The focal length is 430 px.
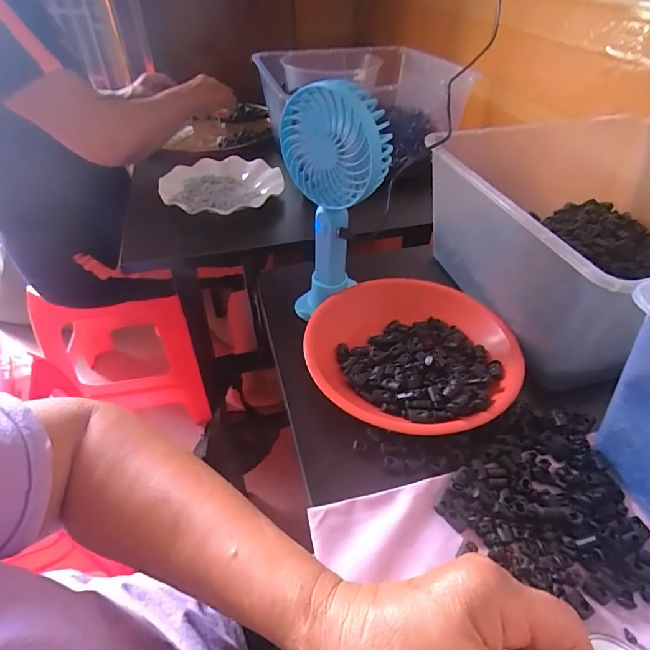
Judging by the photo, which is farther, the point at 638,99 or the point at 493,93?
the point at 493,93

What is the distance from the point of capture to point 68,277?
0.877 m

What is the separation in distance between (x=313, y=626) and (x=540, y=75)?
2.836ft

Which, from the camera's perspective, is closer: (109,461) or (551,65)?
(109,461)

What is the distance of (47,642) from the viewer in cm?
19.2

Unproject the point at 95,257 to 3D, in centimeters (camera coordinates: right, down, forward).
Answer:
(-44.5, -13.1, 83.8)

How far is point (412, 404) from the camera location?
0.355 metres

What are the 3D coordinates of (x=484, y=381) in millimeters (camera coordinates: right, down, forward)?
(138, 49, 373)

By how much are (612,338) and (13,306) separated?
1.718 m

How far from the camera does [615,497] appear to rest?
0.310 metres

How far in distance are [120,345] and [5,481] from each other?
1450 mm

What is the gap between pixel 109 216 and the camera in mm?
752

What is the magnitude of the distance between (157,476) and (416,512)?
179 millimetres

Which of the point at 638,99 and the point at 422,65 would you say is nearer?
the point at 638,99

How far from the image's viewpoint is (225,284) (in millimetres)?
1073

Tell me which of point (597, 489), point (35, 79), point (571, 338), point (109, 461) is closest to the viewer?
point (109, 461)

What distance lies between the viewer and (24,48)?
57.1cm

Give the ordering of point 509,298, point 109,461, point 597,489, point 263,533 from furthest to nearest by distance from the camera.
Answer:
point 509,298, point 597,489, point 109,461, point 263,533

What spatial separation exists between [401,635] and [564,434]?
0.226 meters

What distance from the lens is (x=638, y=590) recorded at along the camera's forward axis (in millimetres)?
271

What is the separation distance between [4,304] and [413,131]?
57.35 inches

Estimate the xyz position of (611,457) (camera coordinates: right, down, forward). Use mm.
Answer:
(215, 100, 325)

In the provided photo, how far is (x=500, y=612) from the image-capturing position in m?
0.191
